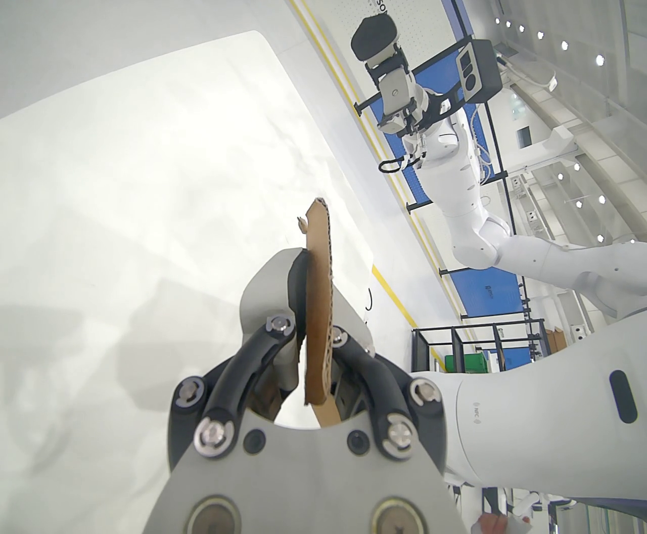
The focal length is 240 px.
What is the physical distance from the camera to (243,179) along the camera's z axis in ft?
1.196

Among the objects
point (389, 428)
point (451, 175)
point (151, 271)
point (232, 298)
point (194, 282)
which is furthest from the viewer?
point (451, 175)

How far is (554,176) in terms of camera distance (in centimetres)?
403.8

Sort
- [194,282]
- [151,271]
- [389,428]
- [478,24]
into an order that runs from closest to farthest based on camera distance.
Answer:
[389,428] → [151,271] → [194,282] → [478,24]

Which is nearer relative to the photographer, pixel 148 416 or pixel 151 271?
pixel 148 416

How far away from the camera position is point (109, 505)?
164 mm

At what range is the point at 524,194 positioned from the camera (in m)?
4.257

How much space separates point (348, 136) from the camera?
2.355 m

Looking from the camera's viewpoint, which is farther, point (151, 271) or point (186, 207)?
point (186, 207)

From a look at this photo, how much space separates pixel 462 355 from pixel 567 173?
167.71 inches

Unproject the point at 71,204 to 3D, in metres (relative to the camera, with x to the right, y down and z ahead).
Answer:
(-0.204, -0.057, 0.195)

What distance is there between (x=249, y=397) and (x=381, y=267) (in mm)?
2305

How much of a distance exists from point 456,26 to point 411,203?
6.028ft

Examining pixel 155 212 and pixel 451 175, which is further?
pixel 451 175

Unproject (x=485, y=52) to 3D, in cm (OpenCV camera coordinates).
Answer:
(21.0, -26.1, 26.4)

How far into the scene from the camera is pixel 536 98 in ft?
12.843

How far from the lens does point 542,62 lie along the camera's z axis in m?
3.743

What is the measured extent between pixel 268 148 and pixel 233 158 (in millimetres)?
94

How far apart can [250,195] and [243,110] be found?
0.155m

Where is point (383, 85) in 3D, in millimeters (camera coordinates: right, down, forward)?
(105, -261, 330)

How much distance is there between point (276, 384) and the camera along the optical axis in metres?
0.091

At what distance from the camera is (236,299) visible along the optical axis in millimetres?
309

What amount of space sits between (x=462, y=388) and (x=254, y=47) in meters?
0.809
